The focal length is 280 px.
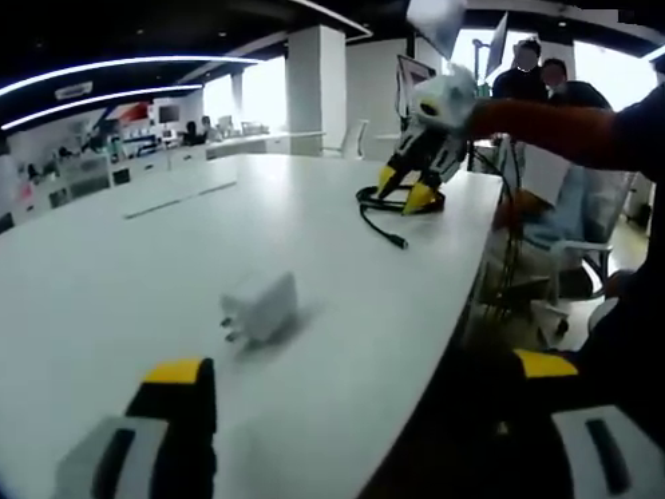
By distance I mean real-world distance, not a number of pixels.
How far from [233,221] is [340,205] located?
0.583 ft

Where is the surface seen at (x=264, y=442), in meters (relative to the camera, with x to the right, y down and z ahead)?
(-0.037, 0.098, 0.119)

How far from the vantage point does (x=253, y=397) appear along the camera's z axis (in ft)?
0.48

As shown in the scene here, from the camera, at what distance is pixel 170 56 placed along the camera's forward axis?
12.098ft

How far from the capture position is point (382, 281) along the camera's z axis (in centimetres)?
25.5

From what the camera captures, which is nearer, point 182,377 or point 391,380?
point 182,377

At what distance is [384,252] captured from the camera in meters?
0.31

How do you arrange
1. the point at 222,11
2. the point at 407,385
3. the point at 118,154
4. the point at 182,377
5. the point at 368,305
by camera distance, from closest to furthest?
1. the point at 182,377
2. the point at 407,385
3. the point at 368,305
4. the point at 222,11
5. the point at 118,154

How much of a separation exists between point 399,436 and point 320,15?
15.796 feet

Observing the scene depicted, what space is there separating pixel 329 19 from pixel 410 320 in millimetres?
4870

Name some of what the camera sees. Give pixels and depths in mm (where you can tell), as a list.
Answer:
- office chair (577, 224): 734 mm
- black Type-C cable (384, 204)
- monitor (414, 83)
- white table (82, 297)
- white charger adapter (258, 308): 176 mm

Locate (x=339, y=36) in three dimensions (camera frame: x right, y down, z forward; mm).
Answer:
(35, -3539, 3823)

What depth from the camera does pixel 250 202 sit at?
20.57 inches

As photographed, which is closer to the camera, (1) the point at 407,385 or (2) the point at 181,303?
(1) the point at 407,385

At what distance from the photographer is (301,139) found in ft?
12.68

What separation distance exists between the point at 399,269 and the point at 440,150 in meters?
0.17

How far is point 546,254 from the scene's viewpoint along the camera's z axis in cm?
73.1

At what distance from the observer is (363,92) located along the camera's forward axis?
4.77 metres
